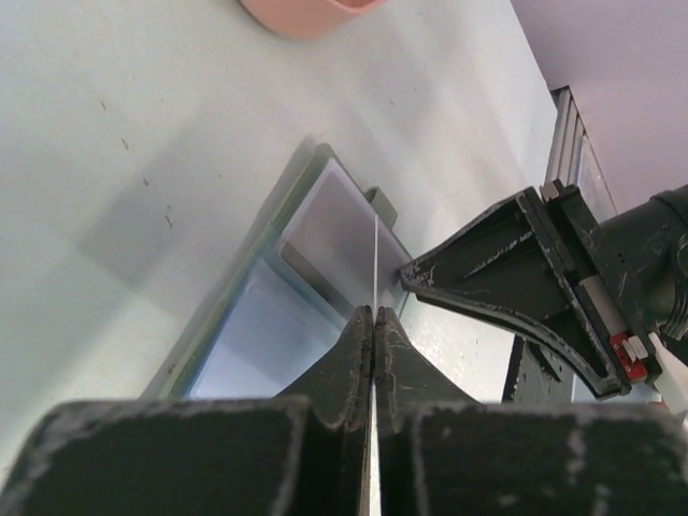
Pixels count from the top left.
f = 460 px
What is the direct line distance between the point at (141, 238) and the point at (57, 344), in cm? 4.5cm
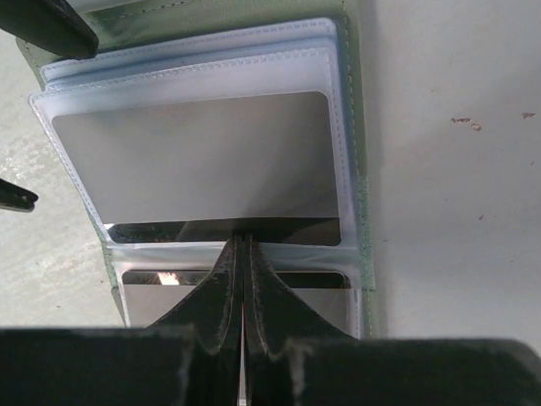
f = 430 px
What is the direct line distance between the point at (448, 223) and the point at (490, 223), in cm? 1.2cm
